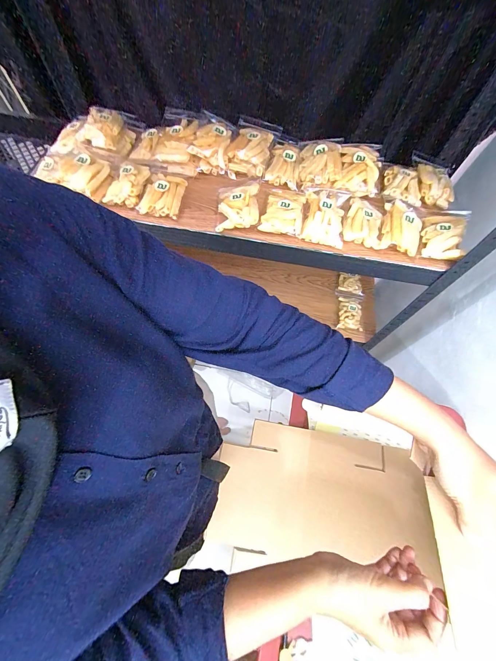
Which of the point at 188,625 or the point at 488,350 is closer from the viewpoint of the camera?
the point at 188,625

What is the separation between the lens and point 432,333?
768mm

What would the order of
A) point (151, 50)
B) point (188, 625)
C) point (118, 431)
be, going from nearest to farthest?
point (118, 431) → point (188, 625) → point (151, 50)

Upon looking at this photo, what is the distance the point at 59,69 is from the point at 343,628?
4.041ft

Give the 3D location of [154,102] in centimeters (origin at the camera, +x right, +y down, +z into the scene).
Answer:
(-21.6, -52.9, 63.4)

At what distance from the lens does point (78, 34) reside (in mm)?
564

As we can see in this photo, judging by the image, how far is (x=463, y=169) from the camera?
0.767 metres

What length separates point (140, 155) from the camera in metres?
0.624

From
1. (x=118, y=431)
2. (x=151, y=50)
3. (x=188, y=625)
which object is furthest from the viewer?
(x=151, y=50)

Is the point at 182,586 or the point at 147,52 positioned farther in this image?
the point at 147,52

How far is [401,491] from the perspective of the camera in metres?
0.518

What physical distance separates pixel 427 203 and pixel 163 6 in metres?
0.607

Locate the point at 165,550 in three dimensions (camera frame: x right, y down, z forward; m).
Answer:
(-0.077, 0.203, 0.253)

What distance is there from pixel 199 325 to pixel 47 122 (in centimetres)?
82.7

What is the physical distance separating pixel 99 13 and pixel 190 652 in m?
0.944

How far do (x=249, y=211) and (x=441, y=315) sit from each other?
0.600 metres

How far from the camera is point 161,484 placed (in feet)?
0.796

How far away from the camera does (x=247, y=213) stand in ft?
1.755

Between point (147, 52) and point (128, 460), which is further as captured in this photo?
point (147, 52)

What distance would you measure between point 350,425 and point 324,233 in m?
0.404

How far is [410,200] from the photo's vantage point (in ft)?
1.883

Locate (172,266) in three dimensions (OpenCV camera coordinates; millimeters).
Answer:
(-65, -55, 234)

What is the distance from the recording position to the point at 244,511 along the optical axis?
482 mm
